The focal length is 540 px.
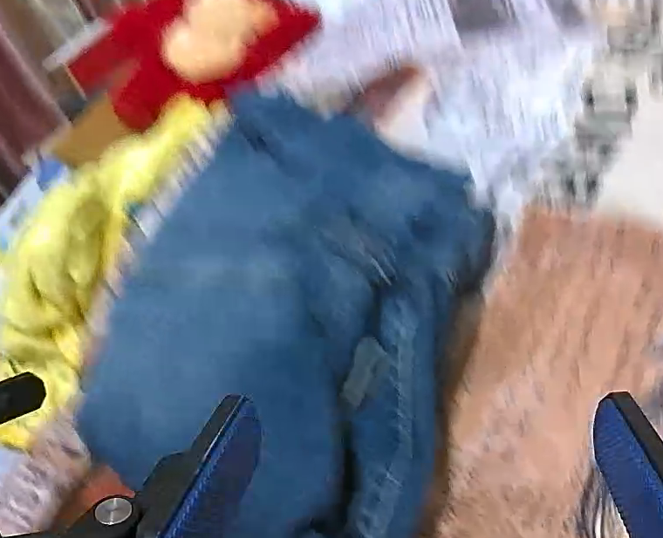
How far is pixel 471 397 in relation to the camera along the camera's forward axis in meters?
0.252

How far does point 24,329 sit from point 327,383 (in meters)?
0.384

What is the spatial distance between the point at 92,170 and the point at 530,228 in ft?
1.233

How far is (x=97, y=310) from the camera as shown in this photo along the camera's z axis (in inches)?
16.92

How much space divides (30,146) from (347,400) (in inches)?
66.86

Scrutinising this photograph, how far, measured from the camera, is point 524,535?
7.55 inches

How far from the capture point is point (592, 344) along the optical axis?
9.37 inches

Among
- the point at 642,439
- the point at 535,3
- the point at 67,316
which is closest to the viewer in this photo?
the point at 642,439

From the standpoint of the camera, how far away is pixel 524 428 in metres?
0.229

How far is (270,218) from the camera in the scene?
30.5cm

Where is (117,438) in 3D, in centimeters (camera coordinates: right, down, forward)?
(-11.5, 8.7, 25.6)

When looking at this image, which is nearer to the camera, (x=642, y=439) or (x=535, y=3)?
(x=642, y=439)

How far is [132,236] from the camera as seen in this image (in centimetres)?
43.8

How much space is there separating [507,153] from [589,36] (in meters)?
0.146

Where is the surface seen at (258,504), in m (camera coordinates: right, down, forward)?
(-0.028, 0.082, 0.174)

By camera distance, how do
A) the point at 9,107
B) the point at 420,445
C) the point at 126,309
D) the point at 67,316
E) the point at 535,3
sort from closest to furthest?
1. the point at 420,445
2. the point at 126,309
3. the point at 67,316
4. the point at 535,3
5. the point at 9,107

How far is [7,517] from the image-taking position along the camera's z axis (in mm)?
377

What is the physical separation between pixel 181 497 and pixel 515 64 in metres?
0.404

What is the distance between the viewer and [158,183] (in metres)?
0.463

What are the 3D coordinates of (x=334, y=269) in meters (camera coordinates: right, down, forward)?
(0.001, 0.000, 0.221)

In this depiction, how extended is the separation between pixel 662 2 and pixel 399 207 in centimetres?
40.8

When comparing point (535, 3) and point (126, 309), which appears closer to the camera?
point (126, 309)
